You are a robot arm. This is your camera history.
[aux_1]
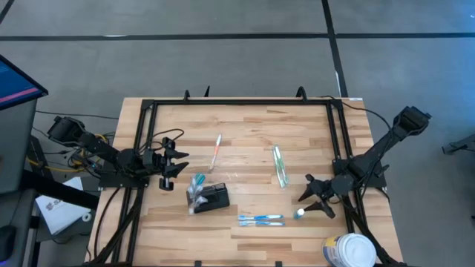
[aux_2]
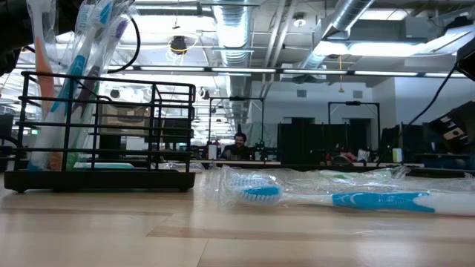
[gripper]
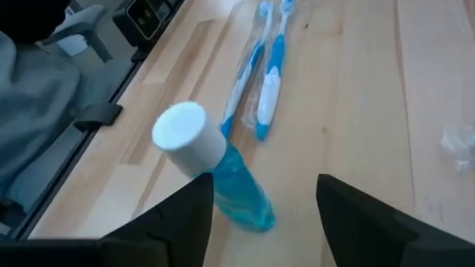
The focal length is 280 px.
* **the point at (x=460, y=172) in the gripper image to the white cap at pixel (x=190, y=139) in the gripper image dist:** 5.5 in.
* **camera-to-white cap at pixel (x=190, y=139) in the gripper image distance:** 3.7 in.
